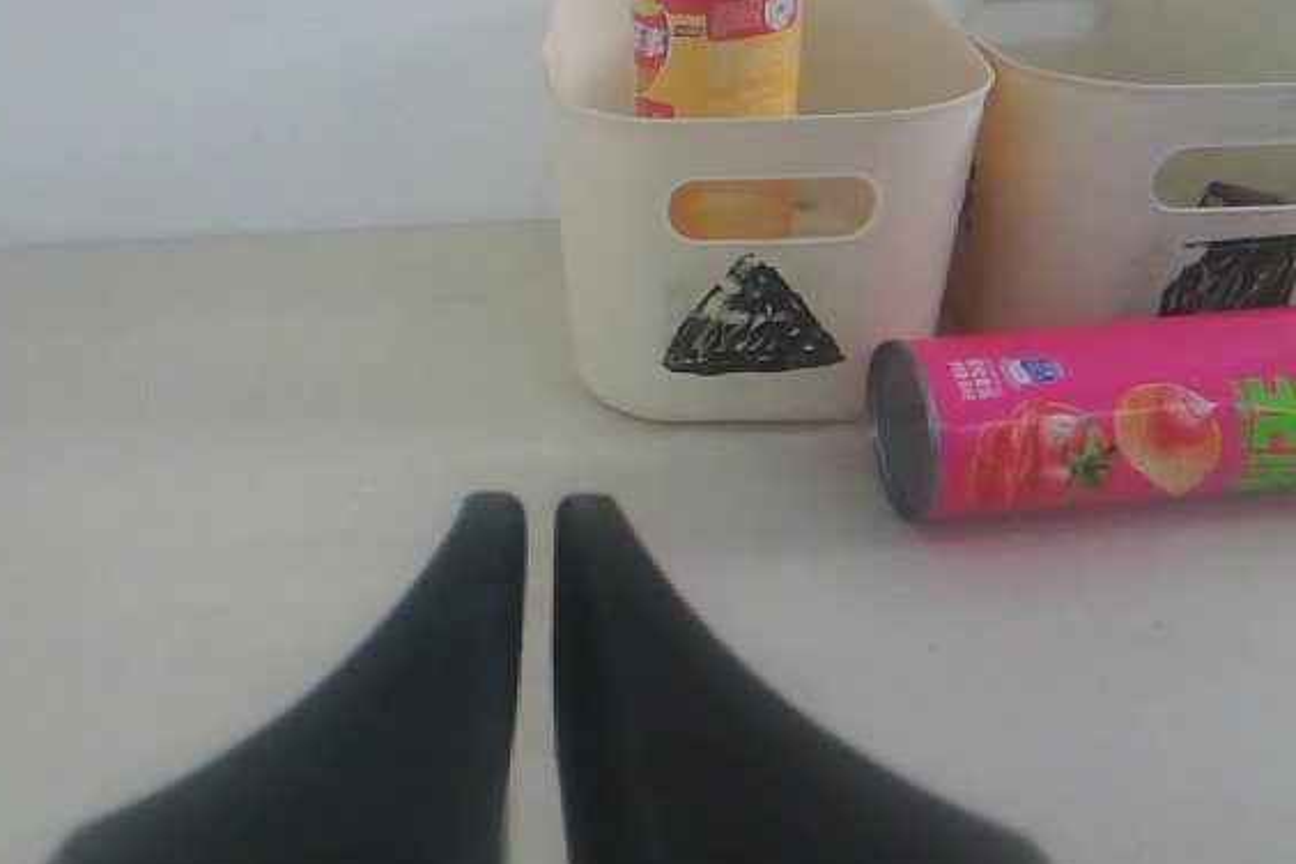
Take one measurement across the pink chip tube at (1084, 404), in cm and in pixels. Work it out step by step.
True size: about 6.4 cm
Endpoints: (1078, 326), (1094, 507)
Size in pixels = sqrt((1094 - 1078)^2 + (507 - 326)^2) = 182 px
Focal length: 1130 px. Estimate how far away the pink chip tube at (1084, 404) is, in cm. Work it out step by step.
Distance = focal length * true size / size in pixels = 1130 * 6.4 / 182 = 39.7 cm
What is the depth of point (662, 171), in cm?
42.0
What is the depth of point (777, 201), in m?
0.44
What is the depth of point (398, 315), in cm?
59.5
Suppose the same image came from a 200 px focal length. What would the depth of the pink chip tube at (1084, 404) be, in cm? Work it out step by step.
Distance = focal length * true size / size in pixels = 200 * 6.4 / 182 = 7.0 cm
